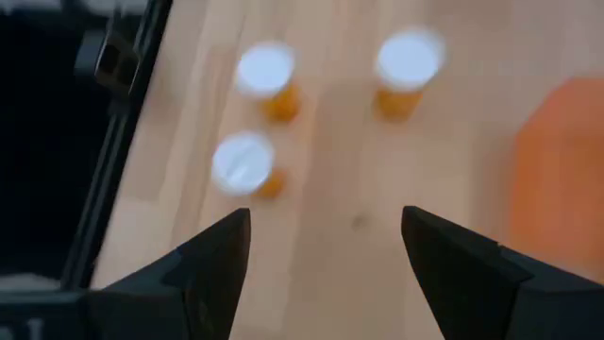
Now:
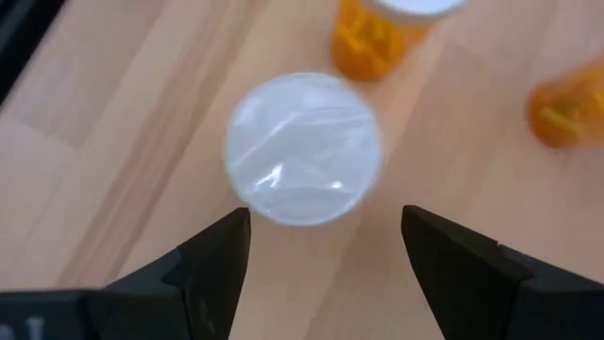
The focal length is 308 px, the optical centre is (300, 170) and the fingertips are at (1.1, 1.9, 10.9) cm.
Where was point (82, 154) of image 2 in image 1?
[156, 209]
